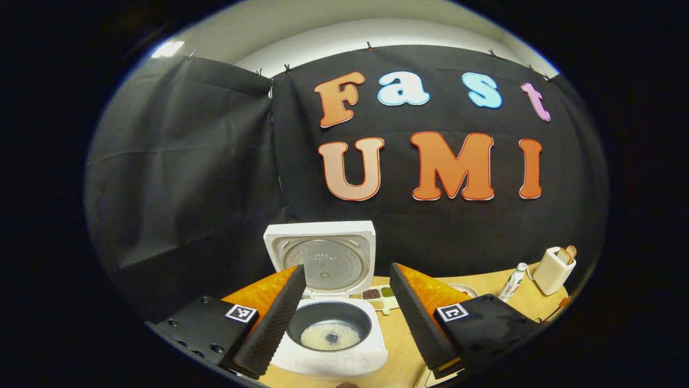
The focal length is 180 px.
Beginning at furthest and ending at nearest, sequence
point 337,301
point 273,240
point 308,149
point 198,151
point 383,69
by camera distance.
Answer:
1. point 308,149
2. point 383,69
3. point 198,151
4. point 337,301
5. point 273,240

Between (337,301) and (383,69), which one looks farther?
(383,69)

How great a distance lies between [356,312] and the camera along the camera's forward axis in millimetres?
371

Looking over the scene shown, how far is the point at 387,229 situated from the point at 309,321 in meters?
0.548

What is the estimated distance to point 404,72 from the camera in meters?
0.602

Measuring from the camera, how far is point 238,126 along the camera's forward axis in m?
0.732

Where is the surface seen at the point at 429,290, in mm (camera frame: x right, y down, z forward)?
(56, 72, 90)

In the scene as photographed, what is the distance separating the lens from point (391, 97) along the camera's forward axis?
2.181 ft

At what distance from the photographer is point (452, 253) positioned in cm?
62.4

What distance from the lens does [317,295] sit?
423 mm

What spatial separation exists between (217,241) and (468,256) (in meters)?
1.090

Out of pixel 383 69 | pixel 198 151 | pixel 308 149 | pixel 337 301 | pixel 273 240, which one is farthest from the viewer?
pixel 308 149

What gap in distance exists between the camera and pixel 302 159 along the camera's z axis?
952 mm

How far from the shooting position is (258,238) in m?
0.817

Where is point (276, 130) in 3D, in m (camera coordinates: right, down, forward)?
(-0.426, -0.454, 0.988)

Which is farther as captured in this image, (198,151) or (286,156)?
(286,156)

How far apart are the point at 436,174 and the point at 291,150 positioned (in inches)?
30.95

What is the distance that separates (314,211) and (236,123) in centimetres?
71.1

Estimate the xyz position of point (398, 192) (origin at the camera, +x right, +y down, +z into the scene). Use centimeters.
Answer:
(23.0, -0.8, 72.4)

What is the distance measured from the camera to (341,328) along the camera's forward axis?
37.9cm

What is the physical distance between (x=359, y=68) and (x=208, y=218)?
1.082 m

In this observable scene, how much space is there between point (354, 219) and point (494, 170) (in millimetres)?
692

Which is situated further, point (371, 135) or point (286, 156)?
point (286, 156)
